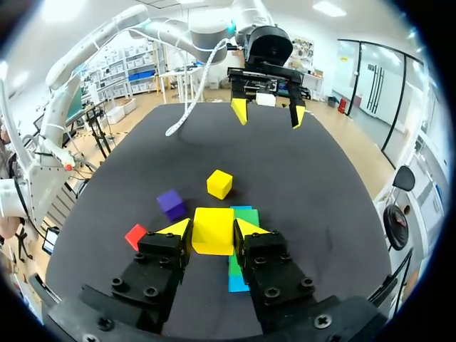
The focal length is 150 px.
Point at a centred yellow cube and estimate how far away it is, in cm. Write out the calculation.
Position in the image: (221, 181)
Endpoints: (213, 195), (224, 172)
Apparent size = √((224 − 213)² + (195 − 172)²) = 25 px
Real size ≈ 4.0 cm
Distance from the camera = focal length × real size ÷ apparent size = 150 × 4.0 ÷ 25 = 24.0 cm
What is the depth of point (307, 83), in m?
3.391
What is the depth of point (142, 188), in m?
0.255
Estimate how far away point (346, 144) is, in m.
1.764
